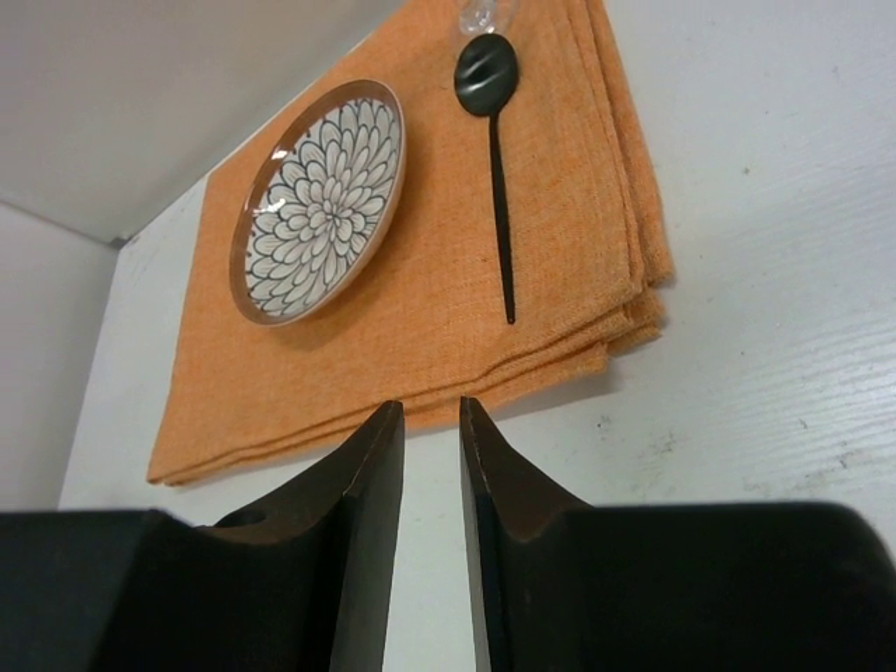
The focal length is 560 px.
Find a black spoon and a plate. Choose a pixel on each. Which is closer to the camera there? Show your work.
Black spoon: at (486, 76), depth ≈ 35.7 cm
Plate: at (315, 217), depth ≈ 45.9 cm
Compare the depths: 35.7 < 45.9
Closer to the camera: black spoon
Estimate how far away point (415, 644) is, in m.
0.29
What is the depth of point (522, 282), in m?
0.30
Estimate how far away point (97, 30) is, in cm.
54.3
